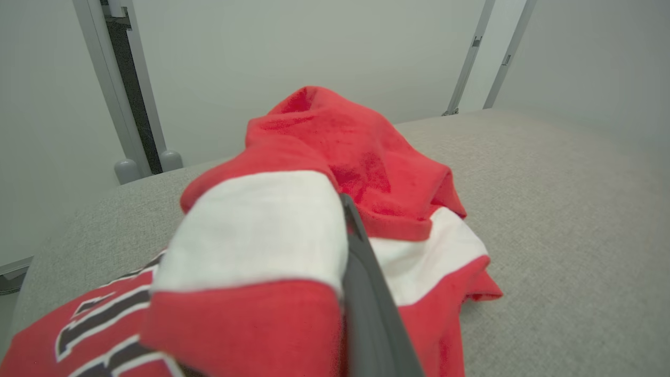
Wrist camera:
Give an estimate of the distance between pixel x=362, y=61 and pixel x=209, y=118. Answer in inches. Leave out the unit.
16.3

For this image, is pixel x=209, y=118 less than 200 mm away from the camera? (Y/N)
N

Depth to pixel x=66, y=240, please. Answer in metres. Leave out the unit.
0.217

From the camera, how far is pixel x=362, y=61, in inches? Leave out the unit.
27.2

